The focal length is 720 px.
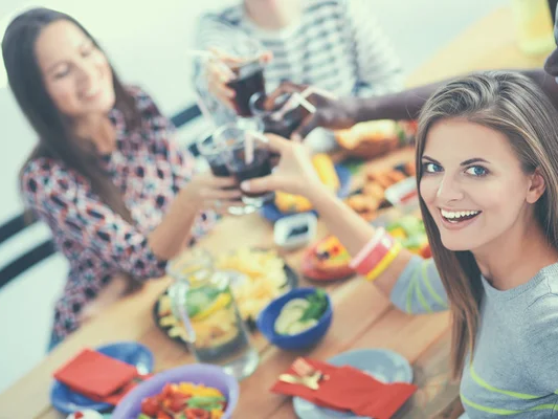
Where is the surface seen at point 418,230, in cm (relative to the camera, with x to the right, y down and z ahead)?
(34, 5, 175)

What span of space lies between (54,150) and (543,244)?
157 cm

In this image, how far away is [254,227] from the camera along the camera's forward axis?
2.10 metres

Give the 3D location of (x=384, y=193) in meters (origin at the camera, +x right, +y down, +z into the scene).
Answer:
(0.29, -0.05, 1.99)

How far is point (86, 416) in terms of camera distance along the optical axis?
1.48 m

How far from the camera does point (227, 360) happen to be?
155 centimetres

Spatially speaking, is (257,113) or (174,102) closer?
(257,113)

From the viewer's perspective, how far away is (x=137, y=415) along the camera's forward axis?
4.65ft

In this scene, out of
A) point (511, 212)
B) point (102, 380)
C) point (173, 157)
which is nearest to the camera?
point (511, 212)

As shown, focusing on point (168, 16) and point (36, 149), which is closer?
point (36, 149)

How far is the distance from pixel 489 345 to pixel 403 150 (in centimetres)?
114

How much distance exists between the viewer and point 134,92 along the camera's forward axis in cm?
254

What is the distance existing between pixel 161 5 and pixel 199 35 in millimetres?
2578

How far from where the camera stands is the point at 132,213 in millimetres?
2368

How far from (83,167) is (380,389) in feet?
4.20

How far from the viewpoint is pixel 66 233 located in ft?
7.28

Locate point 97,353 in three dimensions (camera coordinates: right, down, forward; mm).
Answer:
(-430, 341, 1692)

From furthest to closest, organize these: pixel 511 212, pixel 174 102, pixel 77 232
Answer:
pixel 174 102
pixel 77 232
pixel 511 212

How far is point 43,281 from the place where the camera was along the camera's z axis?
395 centimetres

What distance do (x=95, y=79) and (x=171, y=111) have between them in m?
2.57

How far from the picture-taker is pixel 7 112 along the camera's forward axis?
4.43m

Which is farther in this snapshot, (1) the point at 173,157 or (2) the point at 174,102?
(2) the point at 174,102

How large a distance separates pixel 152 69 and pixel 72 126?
8.82 feet
